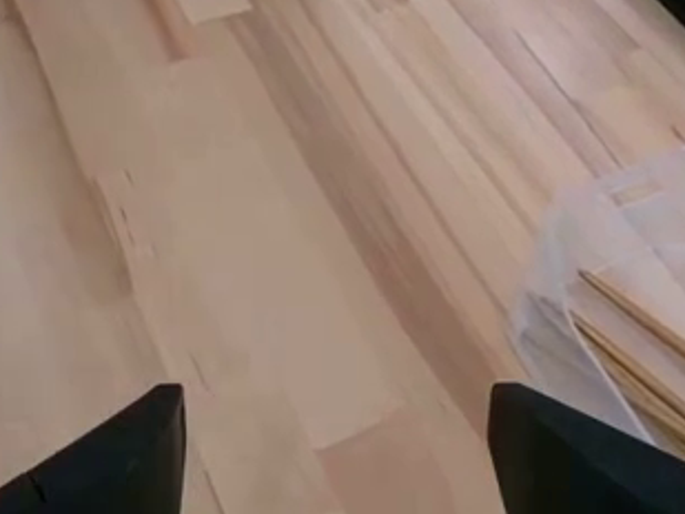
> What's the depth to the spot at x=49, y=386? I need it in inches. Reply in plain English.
From the viewpoint of this photo, the spot at x=49, y=386 is 12.3 in away.
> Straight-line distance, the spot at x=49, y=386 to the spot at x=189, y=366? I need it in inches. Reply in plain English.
The spot at x=189, y=366 lies at a distance from the spot at x=49, y=386 of about 2.5 in.
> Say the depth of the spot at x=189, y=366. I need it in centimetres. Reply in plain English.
From the lens, the spot at x=189, y=366 is about 32.6 cm away.
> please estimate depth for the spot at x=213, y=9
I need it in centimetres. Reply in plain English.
Seen from the camera, the spot at x=213, y=9 lies at a depth of 44.8 cm.
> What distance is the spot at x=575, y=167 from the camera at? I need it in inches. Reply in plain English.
From the lens, the spot at x=575, y=167 is about 16.4 in away.
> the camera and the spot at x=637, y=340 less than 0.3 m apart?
No.
